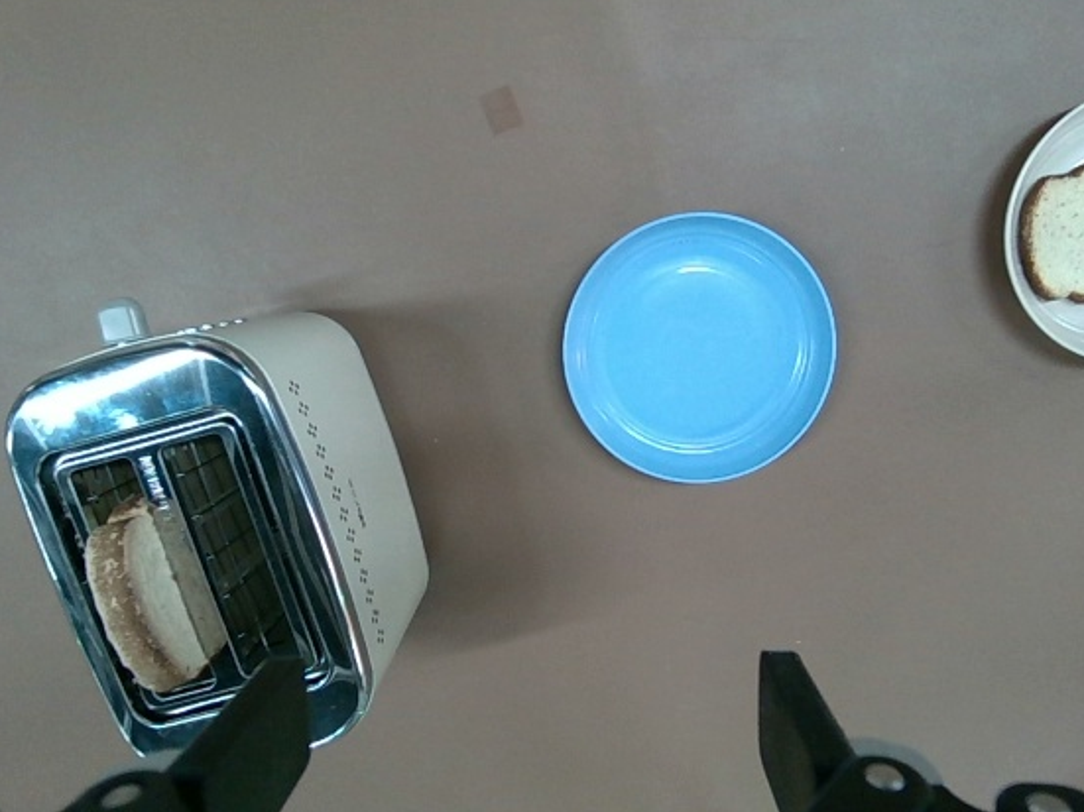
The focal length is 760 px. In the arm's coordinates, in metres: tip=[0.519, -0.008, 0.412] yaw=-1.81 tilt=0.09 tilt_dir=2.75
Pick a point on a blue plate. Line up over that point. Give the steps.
Blue plate: at (701, 343)
Going straight down, the gripper lands at: (580, 366)
Gap right in the picture: about 0.090 m
Gap up in the picture: about 0.016 m
Picture right, in the arm's axes = (cos(yaw), sin(yaw)) = (cos(-1.81), sin(-1.81)) = (-0.237, -0.972)
Picture up, in the arm's axes = (-sin(yaw), cos(yaw)) = (0.972, -0.237)
Move = gap right * picture right + gap up * picture up = 0.090 * (-0.237, -0.972) + 0.016 * (0.972, -0.237) = (-0.006, -0.091) m
New position = tip + move = (0.519, -0.008) + (-0.006, -0.091) = (0.513, -0.099) m
Distance to move = sqrt((-0.006)^2 + (-0.091)^2) = 0.091 m
Already lined up (within 0.02 m)? 0.091 >= 0.02, so no
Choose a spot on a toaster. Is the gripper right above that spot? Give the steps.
Toaster: at (246, 425)
Going straight down, the gripper lands at: (580, 366)
Gap right in the picture: about -0.174 m
Gap up in the picture: about -0.001 m
Picture right, in the arm's axes = (cos(yaw), sin(yaw)) = (cos(-1.81), sin(-1.81)) = (-0.237, -0.972)
Picture up, in the arm's axes = (-sin(yaw), cos(yaw)) = (0.972, -0.237)
Move = gap right * picture right + gap up * picture up = -0.174 * (-0.237, -0.972) + (-0.001) * (0.972, -0.237) = (0.040, 0.169) m
New position = tip + move = (0.519, -0.008) + (0.040, 0.169) = (0.559, 0.161) m
Distance to move = sqrt(0.040^2 + 0.169^2) = 0.174 m
Lined up (within 0.02 m)? 0.174 >= 0.02, so no
